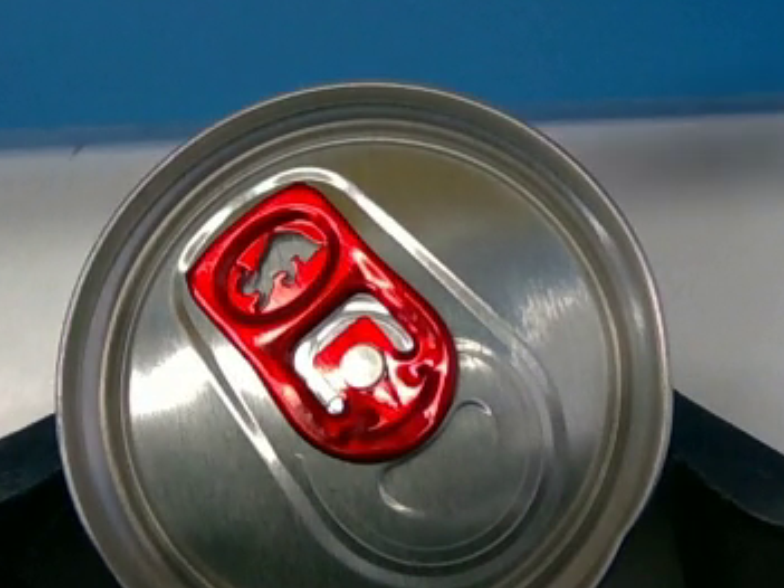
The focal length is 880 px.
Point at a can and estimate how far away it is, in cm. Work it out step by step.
Position in the image: (367, 396)
Edge pixels: (58, 428), (664, 353)
Size in pixels = √((664 - 58)² + (428 - 353)²) = 611 px
True size ≈ 5.4 cm
Depth = focal length · true size / size in pixels = 880 · 5.4 / 611 = 7.8 cm
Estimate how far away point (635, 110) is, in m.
0.232
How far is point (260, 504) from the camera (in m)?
0.077
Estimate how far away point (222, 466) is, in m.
0.078
